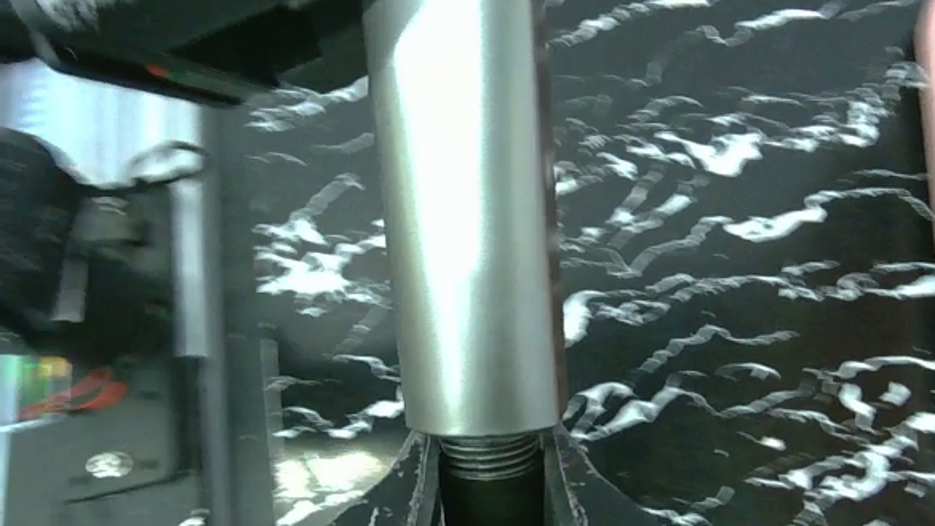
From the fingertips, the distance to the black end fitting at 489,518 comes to 38 millimetres.
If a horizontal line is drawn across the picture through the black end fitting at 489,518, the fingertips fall above it.
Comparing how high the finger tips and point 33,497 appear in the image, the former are higher.
